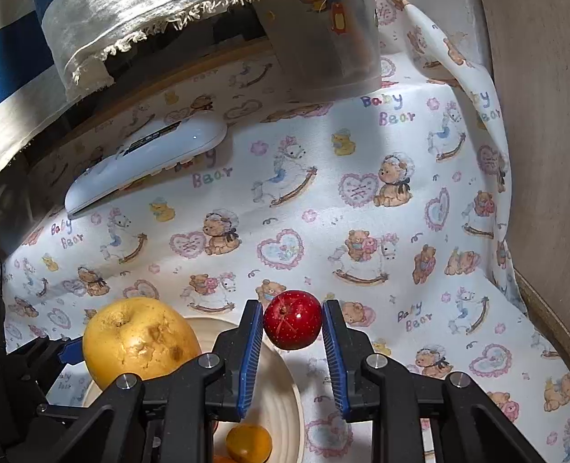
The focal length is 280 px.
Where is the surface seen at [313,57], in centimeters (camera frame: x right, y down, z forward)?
(1.9, -12.0, 16.4)

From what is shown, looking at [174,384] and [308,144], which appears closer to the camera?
[174,384]

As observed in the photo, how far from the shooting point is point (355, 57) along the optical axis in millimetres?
156

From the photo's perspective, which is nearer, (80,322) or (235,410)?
(235,410)

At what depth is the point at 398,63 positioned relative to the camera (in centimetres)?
20.8

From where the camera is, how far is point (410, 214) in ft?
0.62

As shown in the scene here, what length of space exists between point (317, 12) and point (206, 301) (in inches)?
9.35

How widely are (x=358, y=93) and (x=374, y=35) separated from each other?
4.7cm

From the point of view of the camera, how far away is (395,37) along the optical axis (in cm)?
19.0

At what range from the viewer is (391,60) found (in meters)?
0.21

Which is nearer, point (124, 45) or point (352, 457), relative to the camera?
point (124, 45)

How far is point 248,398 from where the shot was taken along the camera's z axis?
7.1 cm

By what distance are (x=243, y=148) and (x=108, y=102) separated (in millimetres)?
224

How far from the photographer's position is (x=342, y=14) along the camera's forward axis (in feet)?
0.43

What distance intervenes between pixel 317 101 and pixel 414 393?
180 millimetres

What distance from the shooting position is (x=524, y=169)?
0.15 metres

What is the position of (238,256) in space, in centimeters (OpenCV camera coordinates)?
(-3.6, 2.0, 21.3)
